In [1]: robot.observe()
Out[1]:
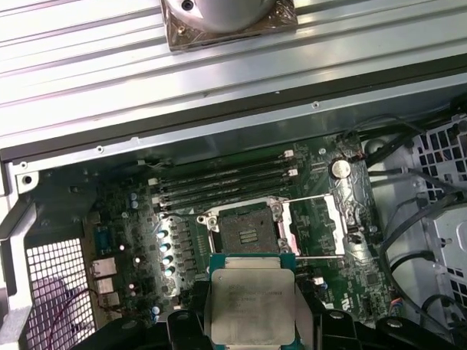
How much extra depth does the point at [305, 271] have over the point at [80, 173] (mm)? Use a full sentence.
How much farther the point at [305, 271] is than the point at [80, 173] from the camera: 57 millimeters.
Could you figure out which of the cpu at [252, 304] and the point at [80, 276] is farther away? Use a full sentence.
Out of the cpu at [252, 304] and the point at [80, 276], the one further from the camera is the point at [80, 276].
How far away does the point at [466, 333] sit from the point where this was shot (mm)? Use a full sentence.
The camera depth at the point at [466, 333] is 259 millimeters.
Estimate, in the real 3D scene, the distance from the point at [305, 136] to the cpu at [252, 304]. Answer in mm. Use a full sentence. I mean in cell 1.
The distance from the point at [305, 136] to the cpu at [252, 304] is 216 millimeters.
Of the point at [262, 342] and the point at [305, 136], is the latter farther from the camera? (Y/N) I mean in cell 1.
Y
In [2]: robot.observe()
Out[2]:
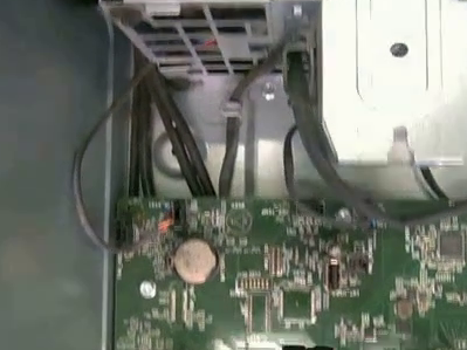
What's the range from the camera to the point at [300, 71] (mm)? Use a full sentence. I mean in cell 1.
The camera is separated from the point at [300, 71] by 367 millimeters.
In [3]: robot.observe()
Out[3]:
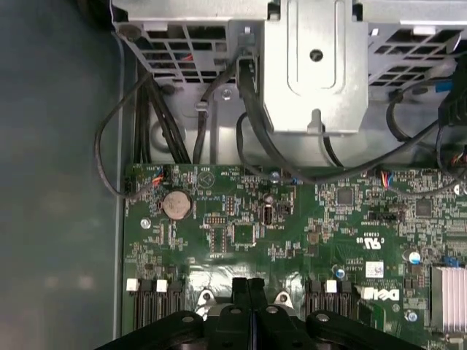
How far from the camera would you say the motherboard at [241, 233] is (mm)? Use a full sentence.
From the lens, the motherboard at [241, 233] is about 212 millimeters away.
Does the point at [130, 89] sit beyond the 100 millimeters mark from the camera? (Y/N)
Y
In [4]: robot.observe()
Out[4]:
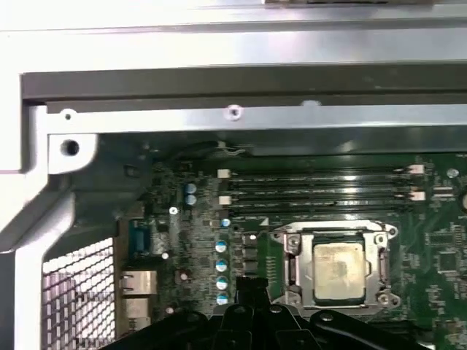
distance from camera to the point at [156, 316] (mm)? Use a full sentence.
From the look of it, the point at [156, 316] is 221 millimeters from the camera.
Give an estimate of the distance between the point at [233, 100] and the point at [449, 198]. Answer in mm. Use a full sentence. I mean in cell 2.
distance from the point at [233, 100] to the point at [449, 198] is roughly 121 millimeters
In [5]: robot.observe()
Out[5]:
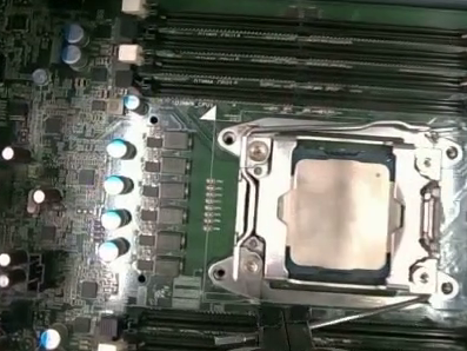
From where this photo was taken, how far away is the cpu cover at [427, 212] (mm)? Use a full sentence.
From the viewpoint of this photo, the cpu cover at [427, 212] is 187 millimeters away.
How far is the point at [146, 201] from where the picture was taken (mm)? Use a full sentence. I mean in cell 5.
The picture puts the point at [146, 201] at a depth of 196 millimeters.
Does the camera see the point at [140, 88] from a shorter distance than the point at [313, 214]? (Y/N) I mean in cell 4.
Y
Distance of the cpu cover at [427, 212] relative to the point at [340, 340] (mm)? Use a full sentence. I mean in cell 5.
The point at [340, 340] and the cpu cover at [427, 212] are 63 millimeters apart.
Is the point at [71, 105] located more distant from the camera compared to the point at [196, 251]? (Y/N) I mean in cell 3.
N
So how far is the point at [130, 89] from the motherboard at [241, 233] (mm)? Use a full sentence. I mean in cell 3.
The vector from the point at [130, 89] to the motherboard at [241, 233] has a length of 135 millimeters.
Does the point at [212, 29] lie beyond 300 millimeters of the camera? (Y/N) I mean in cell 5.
N
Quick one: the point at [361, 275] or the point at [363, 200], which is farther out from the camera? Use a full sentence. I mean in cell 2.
Looking at the point at [363, 200] and the point at [361, 275], the one further back is the point at [361, 275].
